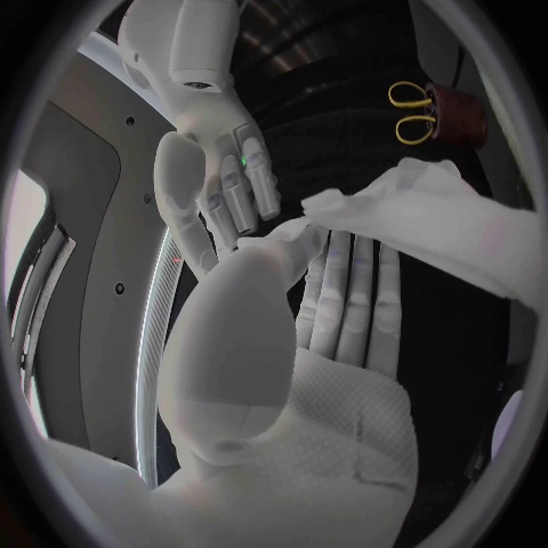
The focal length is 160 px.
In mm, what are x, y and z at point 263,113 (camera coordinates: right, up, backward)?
(-105, 1095, -1038)

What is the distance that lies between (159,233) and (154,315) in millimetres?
495

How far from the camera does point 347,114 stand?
67.8cm

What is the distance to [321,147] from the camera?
71.5 cm

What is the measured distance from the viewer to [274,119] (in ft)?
3.361

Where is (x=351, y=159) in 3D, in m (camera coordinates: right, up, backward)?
(0.363, 0.446, -0.614)

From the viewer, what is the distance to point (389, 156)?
517 mm

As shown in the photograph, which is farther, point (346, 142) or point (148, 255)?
point (148, 255)

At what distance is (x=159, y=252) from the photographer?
0.971 m

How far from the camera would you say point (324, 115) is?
2.501 feet

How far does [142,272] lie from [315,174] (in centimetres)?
123.8

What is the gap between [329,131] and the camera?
0.715m

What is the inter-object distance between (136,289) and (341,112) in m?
1.664

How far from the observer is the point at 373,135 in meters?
0.573

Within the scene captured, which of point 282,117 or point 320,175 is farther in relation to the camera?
point 282,117

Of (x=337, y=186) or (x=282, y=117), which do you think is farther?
(x=282, y=117)

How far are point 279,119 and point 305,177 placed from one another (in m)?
0.667
